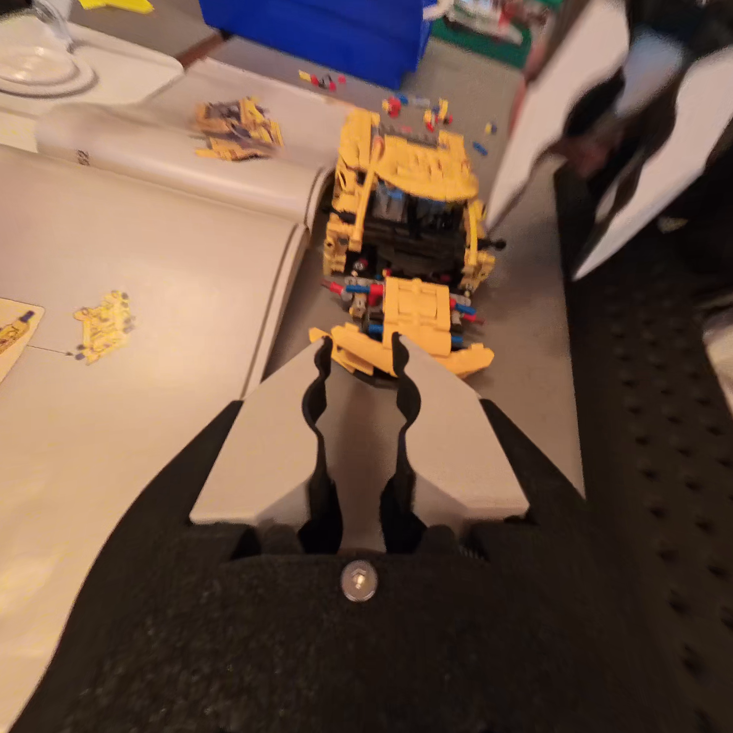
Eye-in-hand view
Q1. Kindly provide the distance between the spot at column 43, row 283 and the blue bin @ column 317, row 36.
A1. ~0.444 m

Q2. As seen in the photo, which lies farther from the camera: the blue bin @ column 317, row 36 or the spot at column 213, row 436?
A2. the blue bin @ column 317, row 36

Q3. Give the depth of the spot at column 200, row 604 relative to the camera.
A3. ~0.047 m

